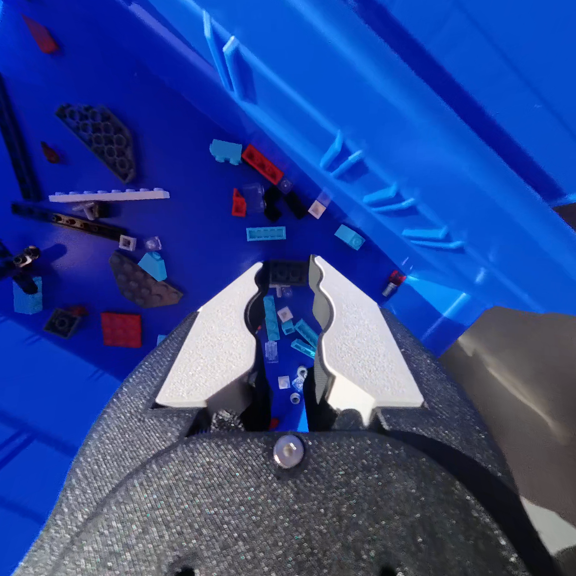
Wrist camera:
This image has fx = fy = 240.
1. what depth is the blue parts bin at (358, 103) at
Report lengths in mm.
It's about 59 millimetres away.
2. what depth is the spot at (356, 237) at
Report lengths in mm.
It's about 147 millimetres away.
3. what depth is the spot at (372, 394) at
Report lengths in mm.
It's about 65 millimetres away.
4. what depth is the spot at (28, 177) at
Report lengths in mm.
It's about 137 millimetres away.
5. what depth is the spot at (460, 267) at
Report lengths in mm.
It's about 100 millimetres away.
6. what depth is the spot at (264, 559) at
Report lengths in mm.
It's about 38 millimetres away.
